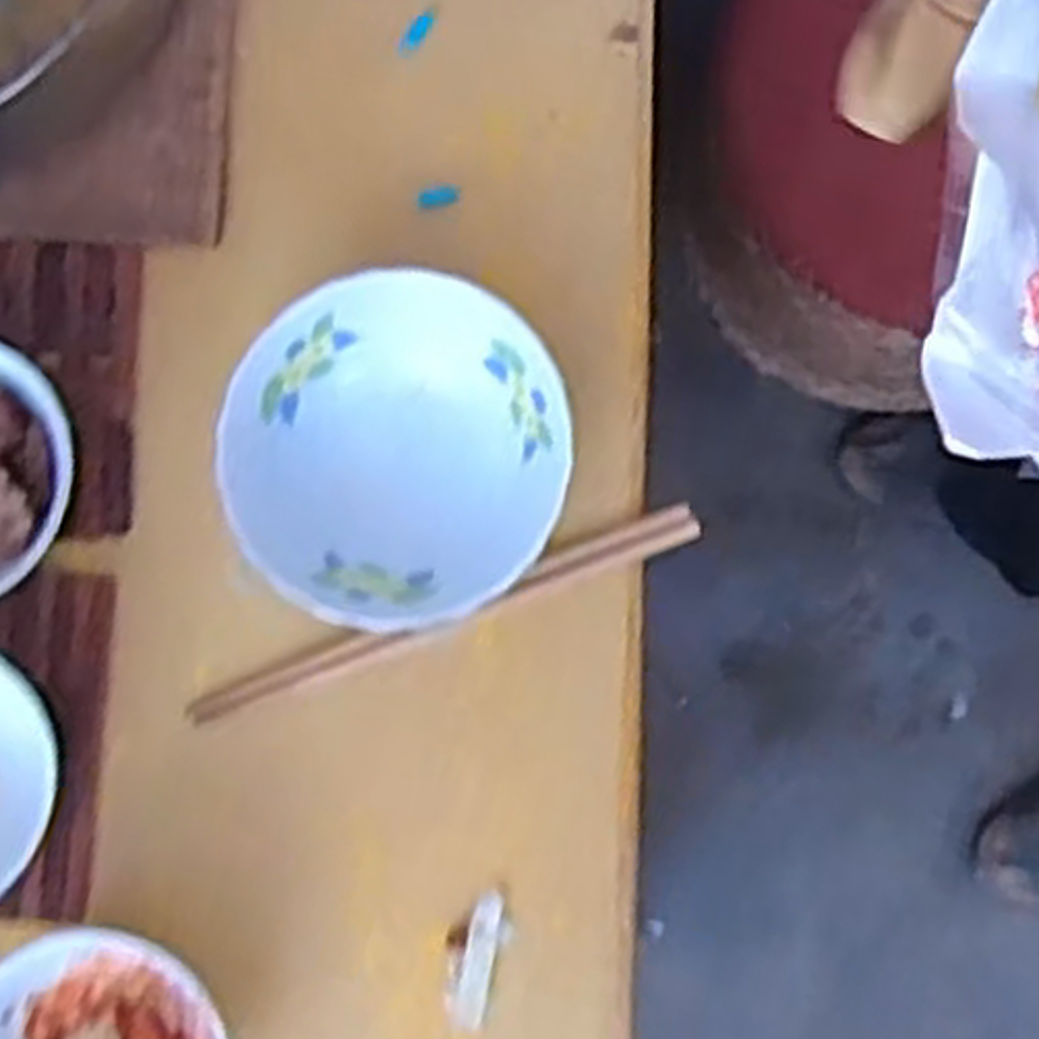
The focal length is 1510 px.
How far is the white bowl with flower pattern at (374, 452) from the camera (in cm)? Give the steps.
Opposite edges: (394, 268), (394, 634)
Real size ≈ 15.8 cm
Size in the image = 634 - 268 = 366 px
Depth = focal length * real size / size in the image = 1510 * 15.8 / 366 = 65.2 cm
